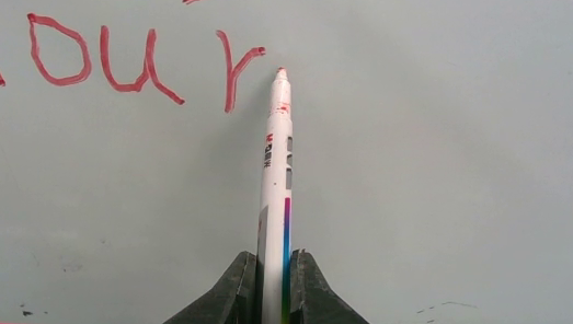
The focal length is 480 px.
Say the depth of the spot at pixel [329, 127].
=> 8.4 inches.
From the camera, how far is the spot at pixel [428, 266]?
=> 10.5 inches.
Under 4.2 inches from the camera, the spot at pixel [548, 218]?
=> Nope.
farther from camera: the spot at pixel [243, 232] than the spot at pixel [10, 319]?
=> Nope.
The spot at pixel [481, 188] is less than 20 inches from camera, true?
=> Yep.
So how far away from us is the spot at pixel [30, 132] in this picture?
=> 8.5 inches.
